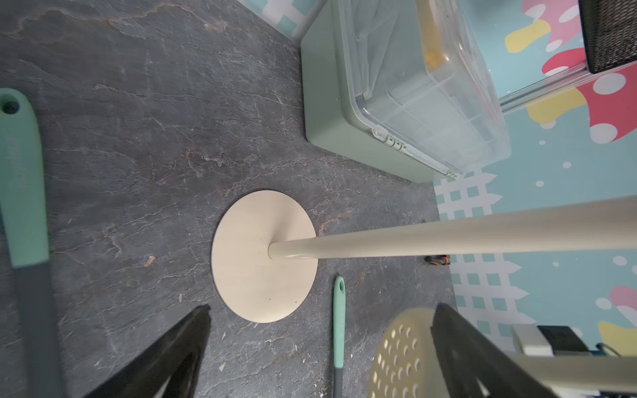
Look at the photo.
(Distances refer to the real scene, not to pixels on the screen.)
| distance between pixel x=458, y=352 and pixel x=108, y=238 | 0.235 m |
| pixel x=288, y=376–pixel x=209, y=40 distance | 0.382 m |
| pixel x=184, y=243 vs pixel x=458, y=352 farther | Pixel x=184, y=243 |
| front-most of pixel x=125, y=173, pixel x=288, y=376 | Pixel x=125, y=173 |
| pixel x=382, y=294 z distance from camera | 0.402 m |
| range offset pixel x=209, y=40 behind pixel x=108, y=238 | 0.100 m |
